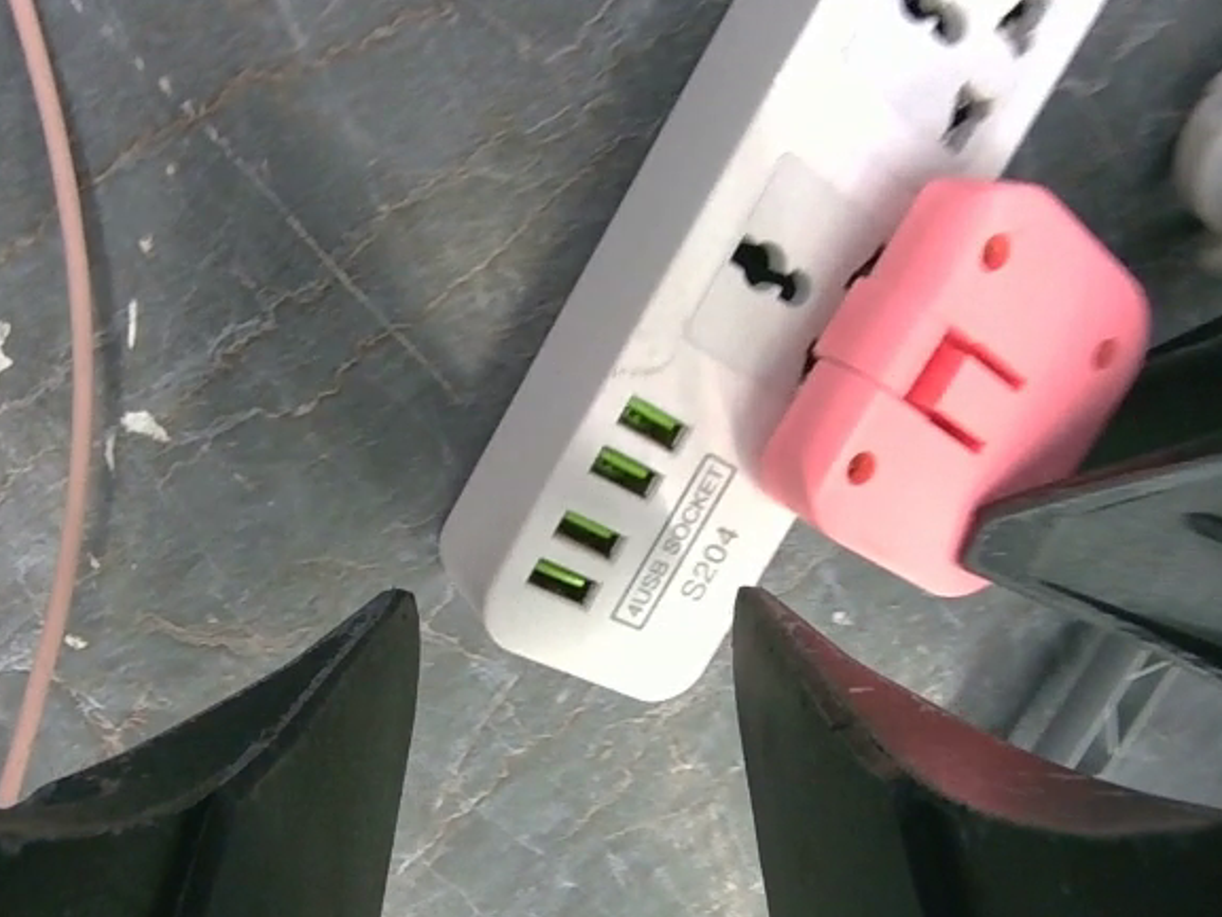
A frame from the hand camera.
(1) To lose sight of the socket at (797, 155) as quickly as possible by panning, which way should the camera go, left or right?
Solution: Left
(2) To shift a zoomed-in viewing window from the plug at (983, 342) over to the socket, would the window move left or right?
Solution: Left
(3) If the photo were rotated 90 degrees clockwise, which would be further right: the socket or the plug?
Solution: The socket
